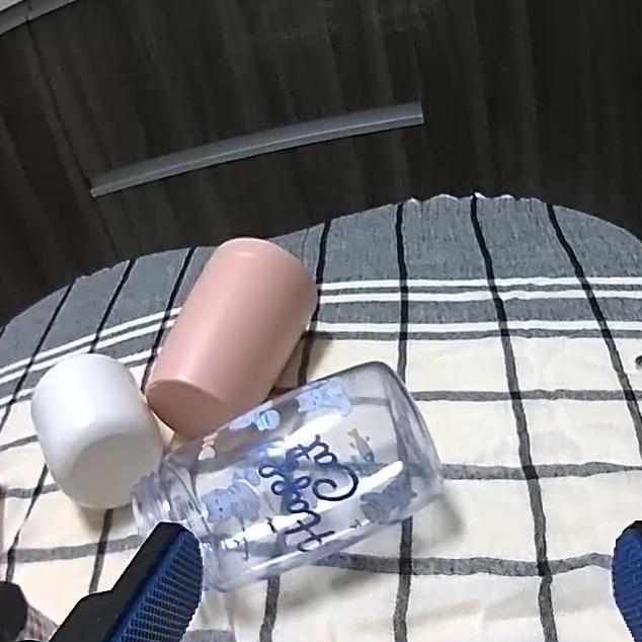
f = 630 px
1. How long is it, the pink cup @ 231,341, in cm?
Roughly 12.1 cm
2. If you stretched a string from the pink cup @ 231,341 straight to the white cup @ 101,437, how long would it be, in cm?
Roughly 8.5 cm
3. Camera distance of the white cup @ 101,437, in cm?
Roughly 27.9 cm
